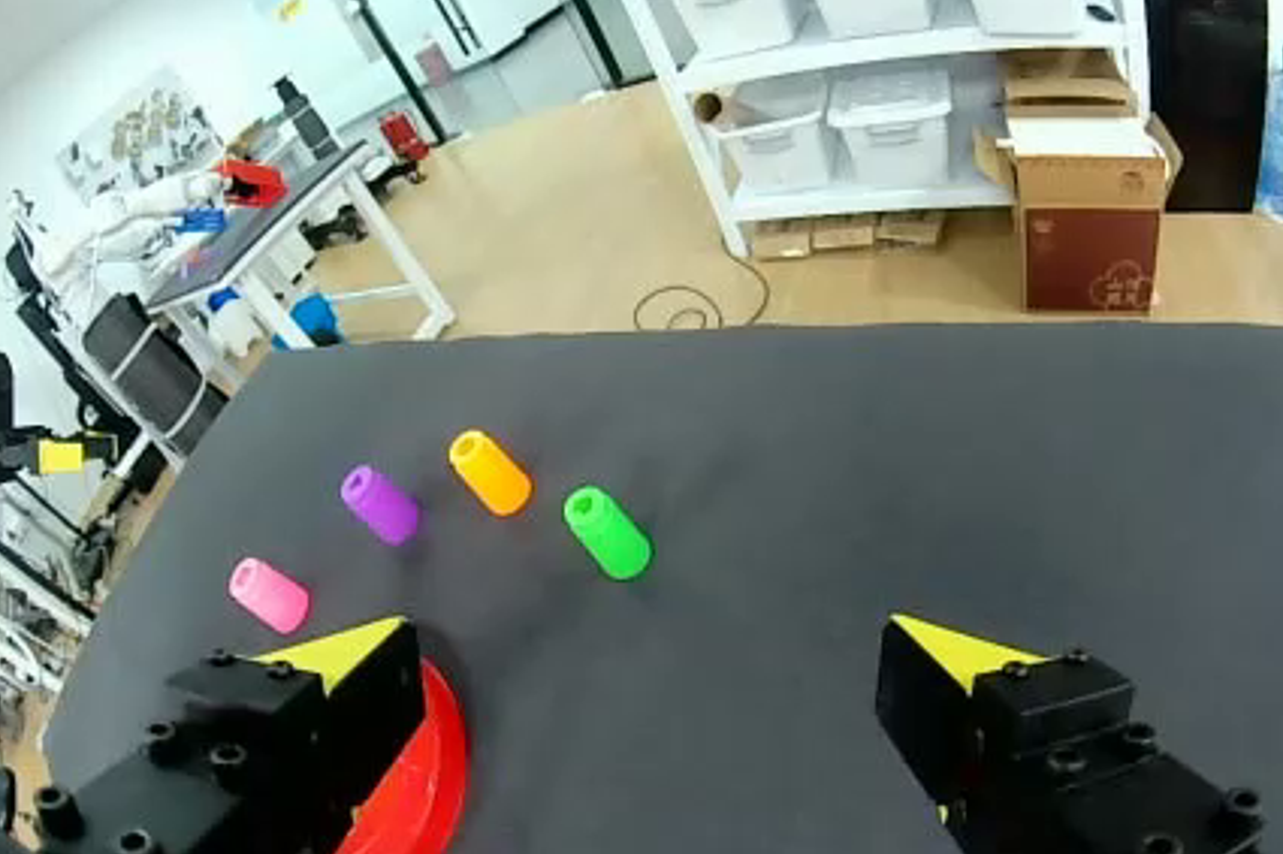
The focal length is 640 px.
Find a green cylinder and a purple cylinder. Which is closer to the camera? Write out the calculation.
Green cylinder: pixel (596, 517), depth ~ 32.2 cm
Purple cylinder: pixel (375, 499), depth ~ 40.2 cm
Compare the depths: 32.2 < 40.2
Closer to the camera: green cylinder
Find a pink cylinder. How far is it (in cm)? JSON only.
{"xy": [267, 592], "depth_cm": 38.6}
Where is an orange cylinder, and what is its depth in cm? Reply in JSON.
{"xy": [481, 463], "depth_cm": 39.2}
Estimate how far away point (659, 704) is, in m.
0.29
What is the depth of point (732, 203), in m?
1.76
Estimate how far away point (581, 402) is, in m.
0.47
